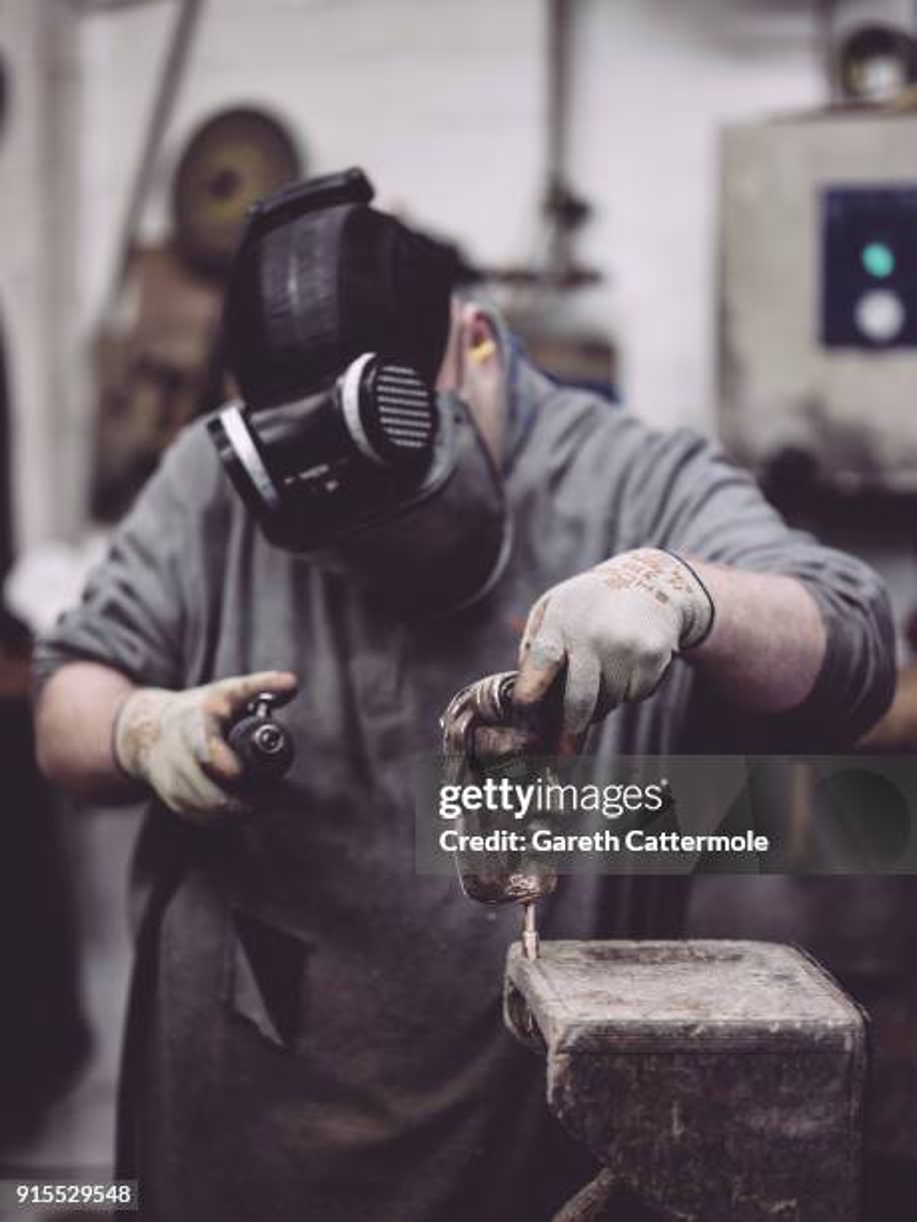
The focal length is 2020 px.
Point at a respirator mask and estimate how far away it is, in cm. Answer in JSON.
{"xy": [356, 402], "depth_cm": 144.8}
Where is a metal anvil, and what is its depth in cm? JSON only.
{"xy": [698, 1079], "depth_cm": 117.3}
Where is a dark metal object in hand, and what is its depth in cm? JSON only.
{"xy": [470, 771], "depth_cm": 127.9}
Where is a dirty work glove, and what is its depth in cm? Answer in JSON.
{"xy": [612, 633], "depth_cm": 129.6}
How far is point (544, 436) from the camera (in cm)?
169.1
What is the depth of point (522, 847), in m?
1.277
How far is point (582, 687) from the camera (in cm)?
128.5
